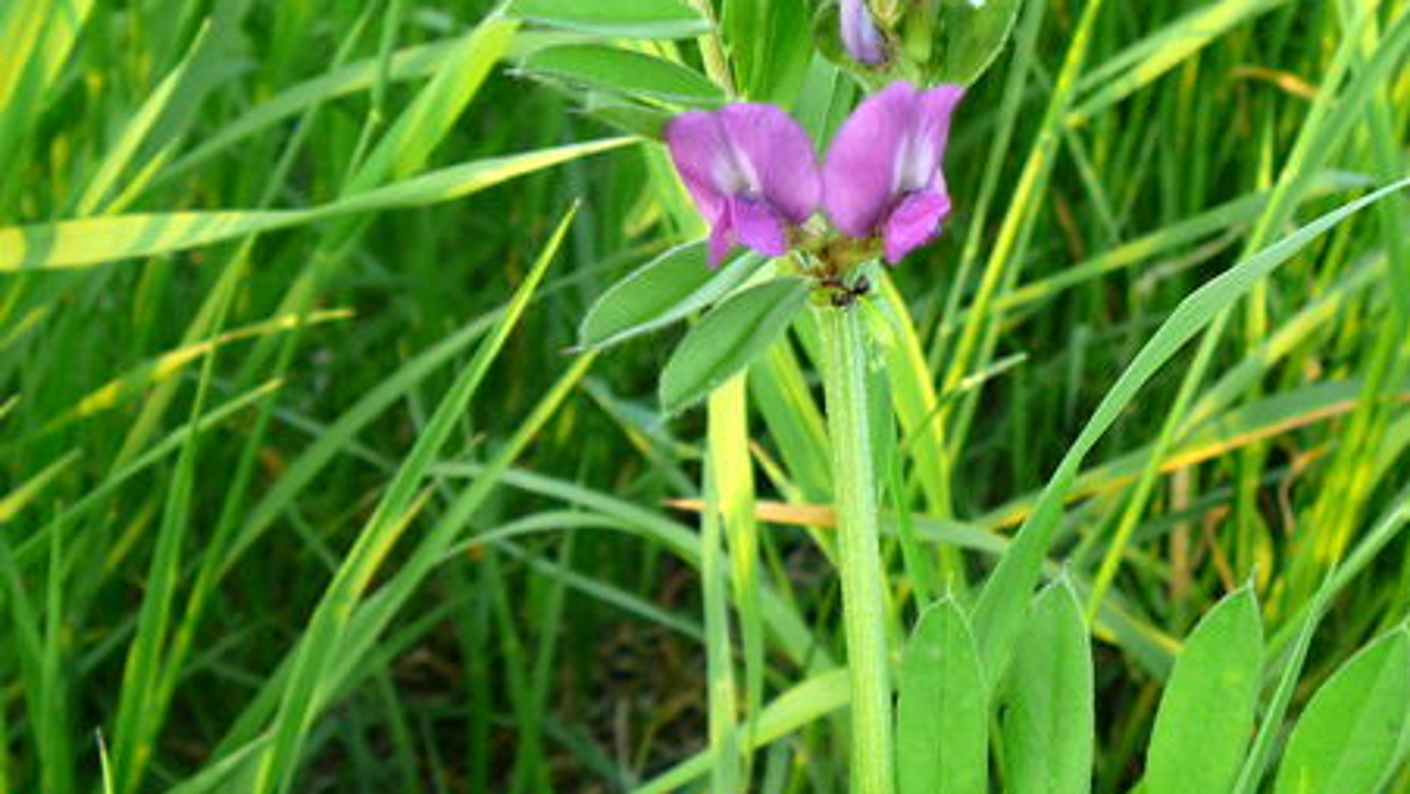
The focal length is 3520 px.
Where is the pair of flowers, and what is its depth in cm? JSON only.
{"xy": [814, 192], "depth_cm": 26.5}
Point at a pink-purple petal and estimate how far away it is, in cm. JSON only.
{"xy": [892, 164], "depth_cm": 26.1}
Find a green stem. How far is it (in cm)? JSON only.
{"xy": [864, 783], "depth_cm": 27.6}
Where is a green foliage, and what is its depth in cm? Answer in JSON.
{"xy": [1048, 733], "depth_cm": 28.3}
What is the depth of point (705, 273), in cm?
27.6
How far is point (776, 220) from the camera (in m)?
0.27
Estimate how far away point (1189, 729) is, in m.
0.28
